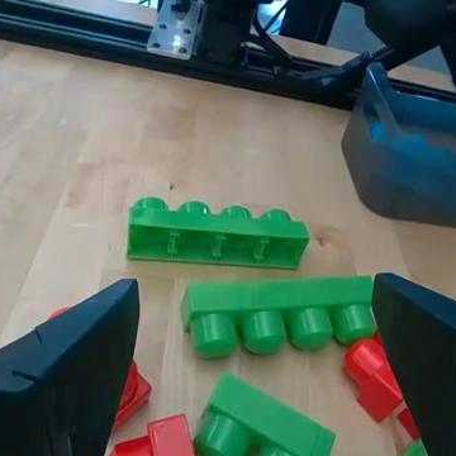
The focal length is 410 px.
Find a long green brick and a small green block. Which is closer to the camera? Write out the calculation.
Long green brick: at (319, 305), depth ~ 25.9 cm
Small green block: at (250, 422), depth ~ 19.9 cm
Comparison: 19.9 < 25.9
Closer: small green block
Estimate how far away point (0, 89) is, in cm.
39.3
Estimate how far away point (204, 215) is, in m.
0.287
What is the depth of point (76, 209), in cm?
30.9
